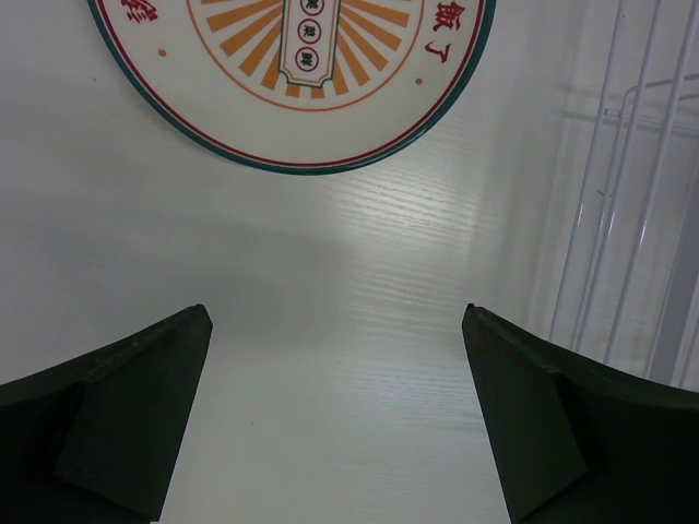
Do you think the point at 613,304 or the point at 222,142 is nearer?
the point at 222,142

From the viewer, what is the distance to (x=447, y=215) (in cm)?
26.3

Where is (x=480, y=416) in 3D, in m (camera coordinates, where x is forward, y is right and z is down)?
(0.293, 0.087, 0.106)

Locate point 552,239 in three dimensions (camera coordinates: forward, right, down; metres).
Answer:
(0.277, 0.129, -0.015)

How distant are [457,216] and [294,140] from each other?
0.108 m

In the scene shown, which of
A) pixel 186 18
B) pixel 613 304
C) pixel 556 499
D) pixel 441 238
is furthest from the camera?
pixel 613 304

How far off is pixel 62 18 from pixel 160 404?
0.209m

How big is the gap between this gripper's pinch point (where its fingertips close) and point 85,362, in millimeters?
76

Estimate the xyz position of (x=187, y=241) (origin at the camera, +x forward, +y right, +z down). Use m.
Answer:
(0.240, -0.094, -0.012)

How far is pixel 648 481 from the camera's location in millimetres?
61

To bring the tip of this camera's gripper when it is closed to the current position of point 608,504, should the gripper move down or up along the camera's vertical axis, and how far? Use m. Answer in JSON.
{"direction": "down", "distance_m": 0.022}

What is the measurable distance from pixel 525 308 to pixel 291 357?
157mm

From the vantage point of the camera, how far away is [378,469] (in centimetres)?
28.7

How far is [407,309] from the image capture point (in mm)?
270

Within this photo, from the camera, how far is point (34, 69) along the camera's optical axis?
0.698 feet

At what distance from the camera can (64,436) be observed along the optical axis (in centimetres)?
7.6

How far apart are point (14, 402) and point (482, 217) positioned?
0.802 feet

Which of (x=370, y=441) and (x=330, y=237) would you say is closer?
(x=330, y=237)

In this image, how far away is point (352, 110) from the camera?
0.775 feet

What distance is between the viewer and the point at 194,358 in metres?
0.137

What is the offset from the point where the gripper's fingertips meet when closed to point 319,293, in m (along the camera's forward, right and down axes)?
(0.109, -0.014, 0.000)

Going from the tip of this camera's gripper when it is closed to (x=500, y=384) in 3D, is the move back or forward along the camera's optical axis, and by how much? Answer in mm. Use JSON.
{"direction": "back", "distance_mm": 33}

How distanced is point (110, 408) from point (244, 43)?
0.197 metres

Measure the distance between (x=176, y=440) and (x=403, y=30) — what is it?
22.5 cm

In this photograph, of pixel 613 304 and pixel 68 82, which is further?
pixel 613 304

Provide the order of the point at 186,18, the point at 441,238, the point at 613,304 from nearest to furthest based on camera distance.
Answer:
the point at 186,18 → the point at 441,238 → the point at 613,304

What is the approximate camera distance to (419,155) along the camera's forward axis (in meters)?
0.253
